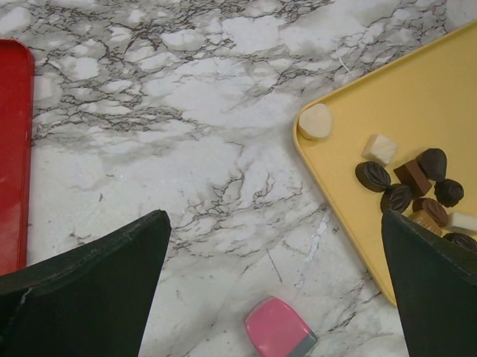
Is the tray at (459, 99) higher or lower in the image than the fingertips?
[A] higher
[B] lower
A
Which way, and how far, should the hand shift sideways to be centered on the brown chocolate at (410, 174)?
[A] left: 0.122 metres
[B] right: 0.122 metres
B
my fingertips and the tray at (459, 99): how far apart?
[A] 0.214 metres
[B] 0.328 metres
B
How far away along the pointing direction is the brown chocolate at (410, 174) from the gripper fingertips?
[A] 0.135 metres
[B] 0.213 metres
A
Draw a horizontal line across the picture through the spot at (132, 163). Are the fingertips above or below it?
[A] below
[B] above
A
